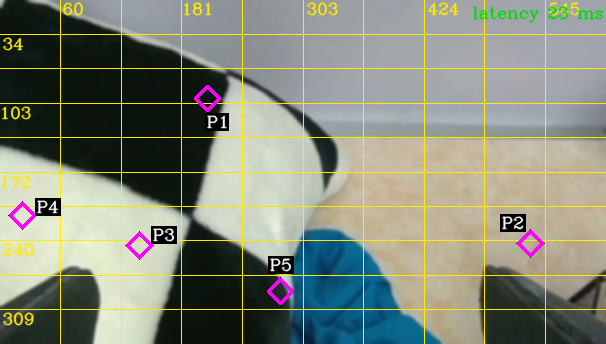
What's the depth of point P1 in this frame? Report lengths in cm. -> 46.0
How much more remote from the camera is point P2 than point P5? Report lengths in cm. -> 31.5
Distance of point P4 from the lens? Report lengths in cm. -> 34.0
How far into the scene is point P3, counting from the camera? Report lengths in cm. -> 36.0
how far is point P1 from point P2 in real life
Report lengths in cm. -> 44.2
